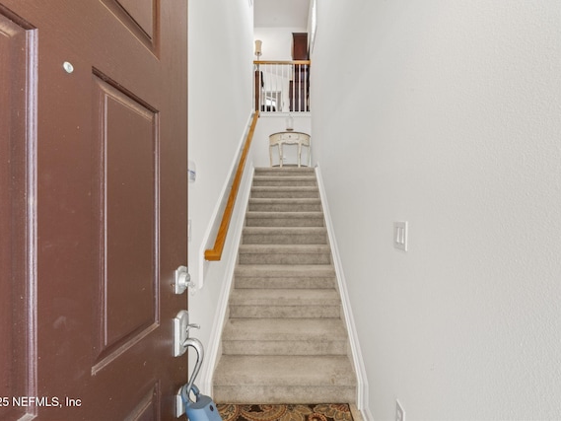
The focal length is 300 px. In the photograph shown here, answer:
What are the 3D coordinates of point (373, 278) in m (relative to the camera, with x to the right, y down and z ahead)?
(0.49, 0.36, 1.57)

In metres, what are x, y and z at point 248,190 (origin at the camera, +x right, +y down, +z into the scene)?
(-0.38, -0.24, 3.65)

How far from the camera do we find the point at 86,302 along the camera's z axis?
0.48 m

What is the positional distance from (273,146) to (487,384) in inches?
206

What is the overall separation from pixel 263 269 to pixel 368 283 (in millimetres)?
1119

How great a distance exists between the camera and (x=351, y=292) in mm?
2058

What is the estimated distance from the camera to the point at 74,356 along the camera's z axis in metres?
0.45

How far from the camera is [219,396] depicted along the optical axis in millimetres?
1823

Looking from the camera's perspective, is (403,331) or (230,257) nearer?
(403,331)

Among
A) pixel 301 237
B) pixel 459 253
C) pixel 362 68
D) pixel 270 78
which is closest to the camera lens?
pixel 459 253

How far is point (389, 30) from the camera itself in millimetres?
1328

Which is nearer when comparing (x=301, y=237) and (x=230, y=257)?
(x=230, y=257)

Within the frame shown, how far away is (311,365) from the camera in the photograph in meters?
1.95

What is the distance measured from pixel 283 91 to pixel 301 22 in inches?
85.2

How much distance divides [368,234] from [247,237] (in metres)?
1.64

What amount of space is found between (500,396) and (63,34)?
3.61 ft

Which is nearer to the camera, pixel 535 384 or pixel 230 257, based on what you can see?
pixel 535 384

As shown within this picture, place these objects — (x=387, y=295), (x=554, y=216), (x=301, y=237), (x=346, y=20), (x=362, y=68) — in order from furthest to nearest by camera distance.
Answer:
(x=301, y=237) → (x=346, y=20) → (x=362, y=68) → (x=387, y=295) → (x=554, y=216)

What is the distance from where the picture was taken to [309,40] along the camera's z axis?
19.5ft

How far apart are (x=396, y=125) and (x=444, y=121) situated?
1.18 ft

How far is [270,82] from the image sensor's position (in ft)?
19.6

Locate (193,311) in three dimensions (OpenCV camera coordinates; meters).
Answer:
(-0.45, 0.52, 1.57)

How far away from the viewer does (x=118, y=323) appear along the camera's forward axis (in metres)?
0.56
